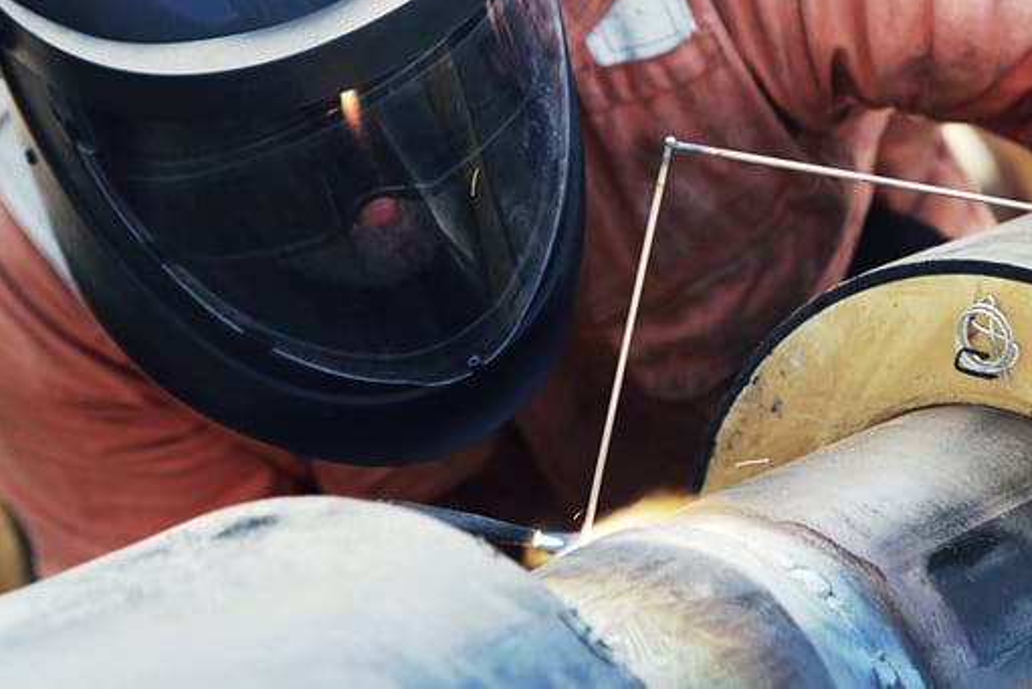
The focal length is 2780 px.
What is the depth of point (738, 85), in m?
1.50
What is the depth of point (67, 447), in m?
1.60
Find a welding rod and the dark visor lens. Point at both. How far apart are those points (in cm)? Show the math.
Welding rod: pixel (867, 176), depth ≈ 131.3 cm
Dark visor lens: pixel (370, 199), depth ≈ 136.5 cm
Offset in the image plane ≈ 24.2 cm
Depth offset = 136.5 - 131.3 = 5.2 cm
Total distance = sqrt(offset in the image plane^2 + depth offset^2) = sqrt(24.2^2 + 5.2^2) = 24.8 cm
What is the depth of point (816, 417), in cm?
128.6
